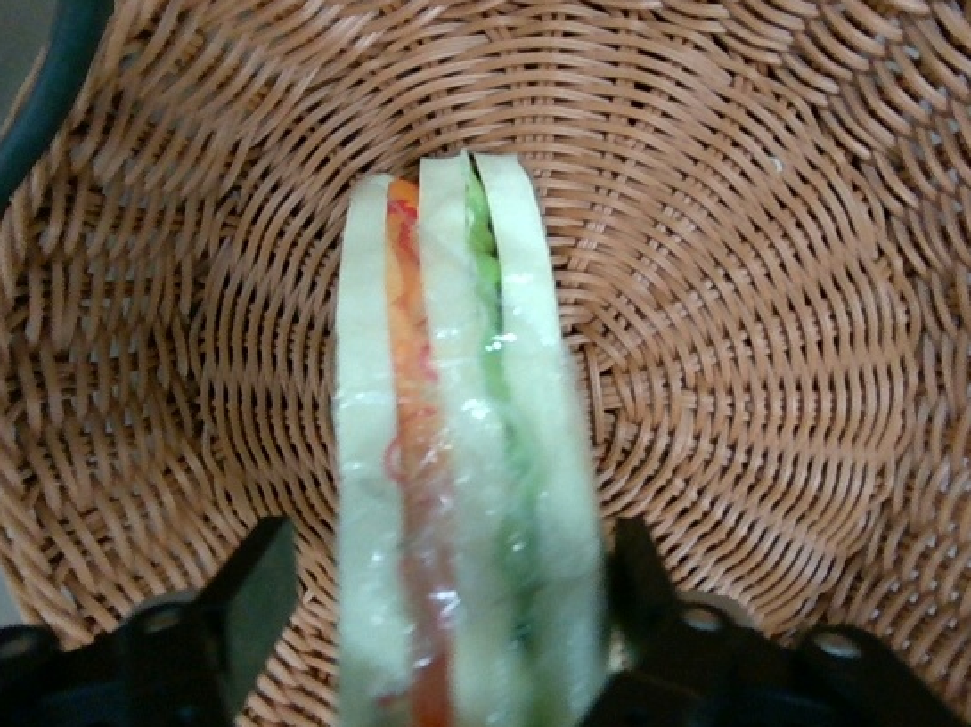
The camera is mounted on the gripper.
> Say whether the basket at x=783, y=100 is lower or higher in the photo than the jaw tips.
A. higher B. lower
A.
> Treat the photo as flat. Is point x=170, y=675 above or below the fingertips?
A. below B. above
A.
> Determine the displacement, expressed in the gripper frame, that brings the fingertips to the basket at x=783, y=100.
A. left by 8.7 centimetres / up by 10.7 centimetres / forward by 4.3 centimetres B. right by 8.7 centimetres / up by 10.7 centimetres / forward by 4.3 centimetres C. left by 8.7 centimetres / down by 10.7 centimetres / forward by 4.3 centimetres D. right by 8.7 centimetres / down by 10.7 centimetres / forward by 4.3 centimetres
B.
